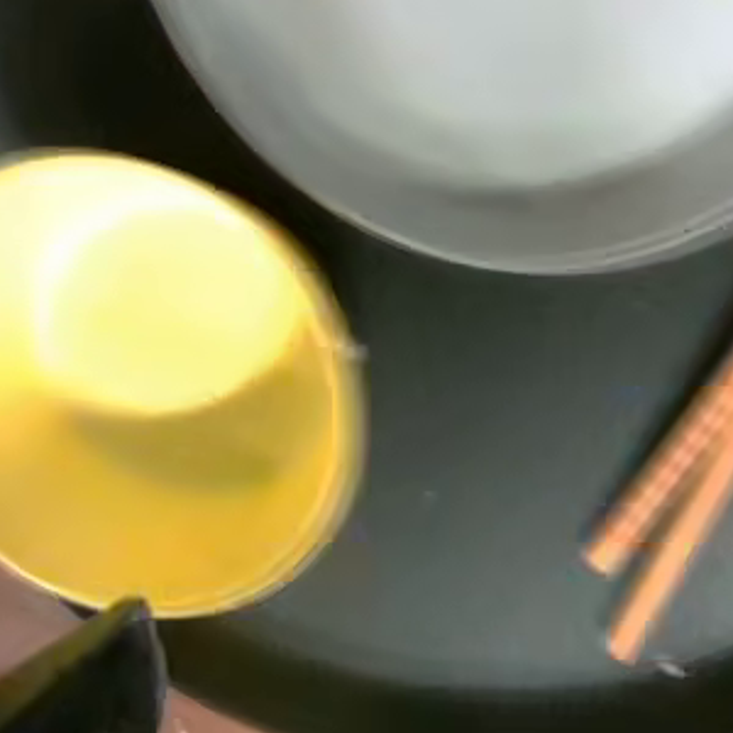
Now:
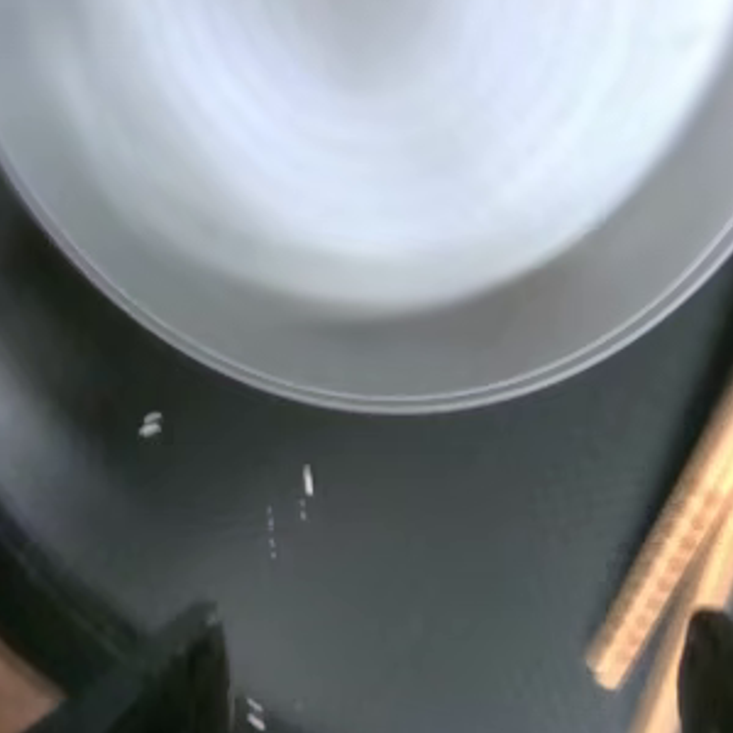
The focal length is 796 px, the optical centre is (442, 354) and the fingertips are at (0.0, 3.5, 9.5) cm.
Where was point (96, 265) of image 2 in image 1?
[234, 104]
